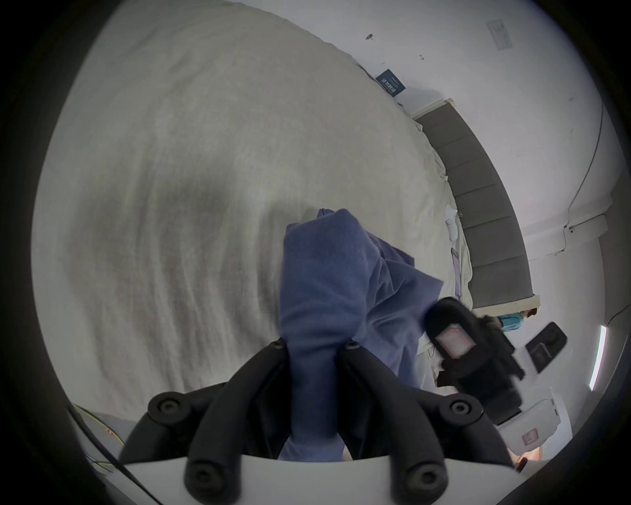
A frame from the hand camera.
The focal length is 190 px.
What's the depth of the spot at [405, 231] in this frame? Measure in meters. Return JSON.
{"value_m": 0.299}
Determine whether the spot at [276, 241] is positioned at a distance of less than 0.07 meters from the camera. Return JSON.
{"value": false}
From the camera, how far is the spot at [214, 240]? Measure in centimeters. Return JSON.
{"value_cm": 10.7}
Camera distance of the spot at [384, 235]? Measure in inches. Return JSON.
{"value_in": 9.6}
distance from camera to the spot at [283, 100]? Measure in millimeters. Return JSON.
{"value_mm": 171}
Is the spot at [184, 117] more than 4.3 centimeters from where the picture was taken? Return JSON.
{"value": true}
